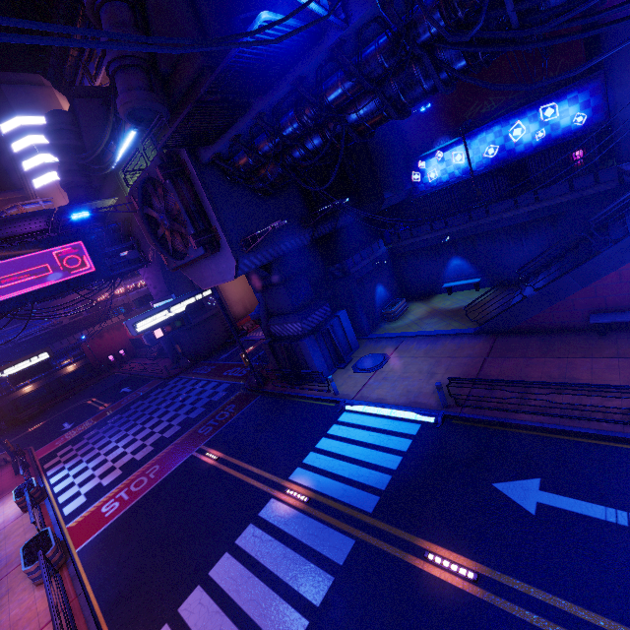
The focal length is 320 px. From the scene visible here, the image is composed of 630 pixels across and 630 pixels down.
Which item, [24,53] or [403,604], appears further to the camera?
[24,53]

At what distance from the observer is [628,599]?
5785 millimetres

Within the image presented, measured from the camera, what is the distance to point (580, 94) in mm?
19109

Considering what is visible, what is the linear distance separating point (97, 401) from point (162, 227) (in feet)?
89.9

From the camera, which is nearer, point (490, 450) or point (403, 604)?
point (403, 604)

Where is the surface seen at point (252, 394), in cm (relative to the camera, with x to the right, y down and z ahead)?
(-402, 510, 2028)

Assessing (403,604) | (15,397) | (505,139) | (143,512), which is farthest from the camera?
(15,397)

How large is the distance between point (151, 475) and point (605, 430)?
18459 mm

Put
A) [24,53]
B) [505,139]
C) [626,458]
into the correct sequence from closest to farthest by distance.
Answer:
[626,458] → [505,139] → [24,53]

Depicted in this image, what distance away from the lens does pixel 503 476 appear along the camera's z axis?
8.85 meters

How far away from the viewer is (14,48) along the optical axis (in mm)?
57750

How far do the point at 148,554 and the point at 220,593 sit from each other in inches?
158

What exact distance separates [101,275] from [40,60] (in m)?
69.3

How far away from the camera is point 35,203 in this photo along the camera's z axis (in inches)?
1757

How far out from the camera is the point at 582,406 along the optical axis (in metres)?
9.79

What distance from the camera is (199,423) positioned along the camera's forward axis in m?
19.2

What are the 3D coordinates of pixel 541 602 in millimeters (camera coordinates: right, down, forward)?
(4454, 5652, 6184)

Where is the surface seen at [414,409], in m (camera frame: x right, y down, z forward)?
(4.01, 3.77, 12.65)

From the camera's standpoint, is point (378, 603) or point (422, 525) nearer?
point (378, 603)

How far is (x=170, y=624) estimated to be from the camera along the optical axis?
28.0 feet

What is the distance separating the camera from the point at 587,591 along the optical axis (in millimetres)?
6098

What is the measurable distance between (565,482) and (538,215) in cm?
1508

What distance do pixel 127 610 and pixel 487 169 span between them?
3046 cm
